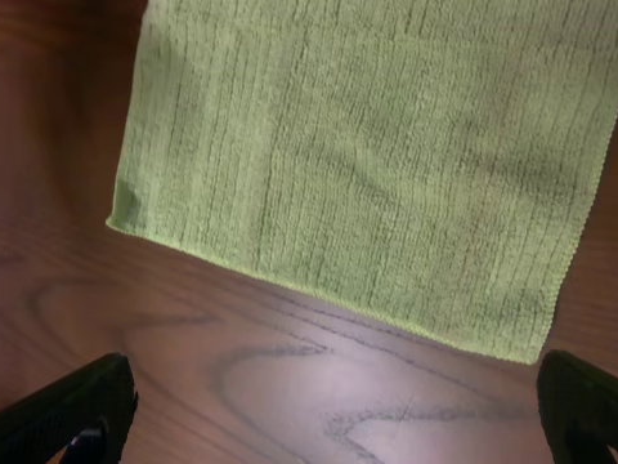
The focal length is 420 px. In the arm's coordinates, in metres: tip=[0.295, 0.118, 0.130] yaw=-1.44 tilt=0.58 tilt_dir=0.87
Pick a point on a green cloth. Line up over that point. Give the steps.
Green cloth: pixel (366, 135)
Going straight down, the gripper lands at: (438, 292)
Offset right in the image ≈ -0.040 m
Offset up in the image ≈ 0.087 m
Image right, in the arm's axes = (cos(yaw), sin(yaw)) = (cos(-1.44), sin(-1.44)) = (0.130, -0.991)
Image up, in the arm's axes = (-sin(yaw), cos(yaw)) = (0.991, 0.130)
Move = offset right * image right + offset up * image up = -0.040 * (0.130, -0.991) + 0.087 * (0.991, 0.130) = (0.081, 0.051) m
New position = tip + move = (0.295, 0.118) + (0.081, 0.051) = (0.376, 0.169) m
Distance to move = sqrt(0.081^2 + 0.051^2) = 0.096 m
Already lined up (within 0.02 m)? 0.096 >= 0.02, so no
